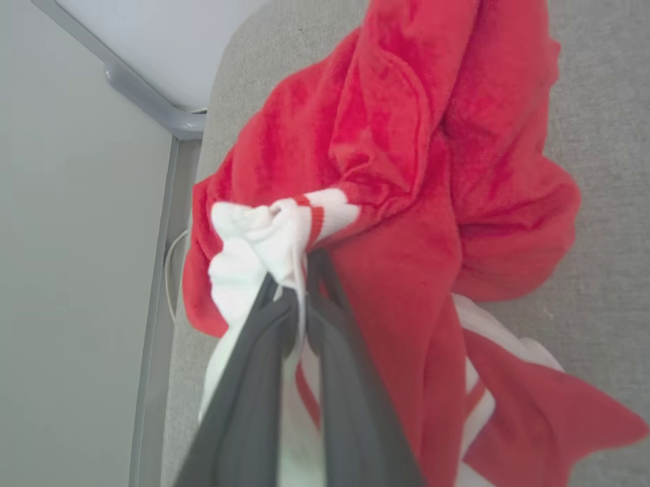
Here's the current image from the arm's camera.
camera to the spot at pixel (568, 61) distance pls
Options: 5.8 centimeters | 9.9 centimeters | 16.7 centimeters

16.7 centimeters

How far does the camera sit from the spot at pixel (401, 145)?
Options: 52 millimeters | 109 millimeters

109 millimeters

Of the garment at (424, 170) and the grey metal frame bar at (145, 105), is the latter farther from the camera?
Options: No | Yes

Yes

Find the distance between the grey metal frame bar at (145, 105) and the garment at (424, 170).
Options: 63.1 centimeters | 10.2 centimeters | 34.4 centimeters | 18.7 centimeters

63.1 centimeters

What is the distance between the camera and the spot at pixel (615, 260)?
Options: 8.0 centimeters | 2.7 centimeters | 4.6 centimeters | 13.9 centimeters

13.9 centimeters

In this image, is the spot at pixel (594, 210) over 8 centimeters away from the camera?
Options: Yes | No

Yes

